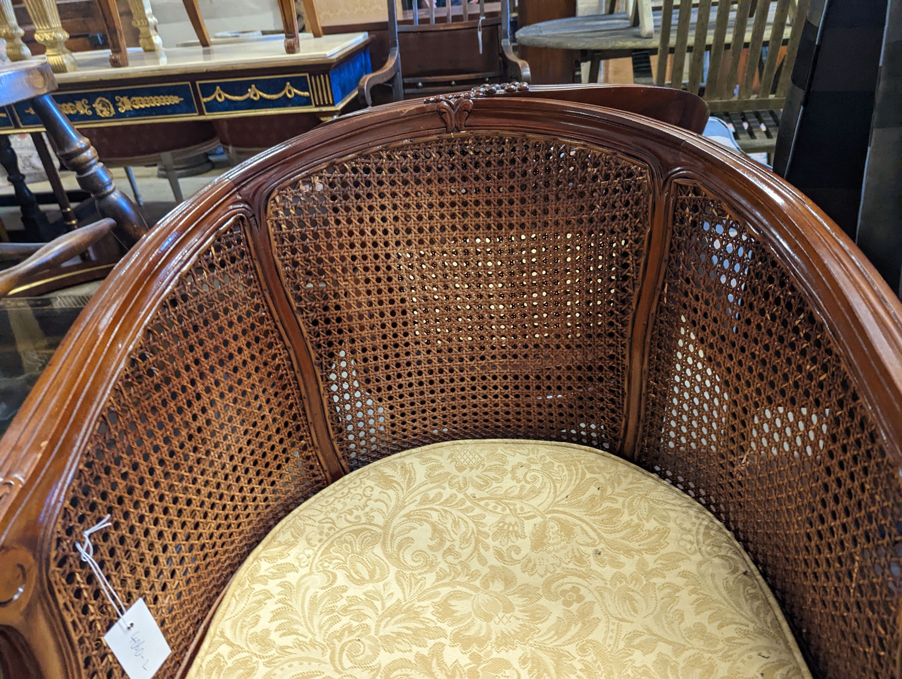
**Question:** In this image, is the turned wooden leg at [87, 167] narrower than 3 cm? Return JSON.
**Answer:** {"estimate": false}

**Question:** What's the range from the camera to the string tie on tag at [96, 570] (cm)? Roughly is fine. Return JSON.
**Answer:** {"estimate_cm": 57}

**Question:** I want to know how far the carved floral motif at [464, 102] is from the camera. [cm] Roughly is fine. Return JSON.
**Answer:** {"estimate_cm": 72}

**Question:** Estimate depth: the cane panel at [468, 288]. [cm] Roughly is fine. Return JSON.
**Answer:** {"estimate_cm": 76}

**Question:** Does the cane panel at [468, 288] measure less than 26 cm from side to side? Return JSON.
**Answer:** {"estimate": false}

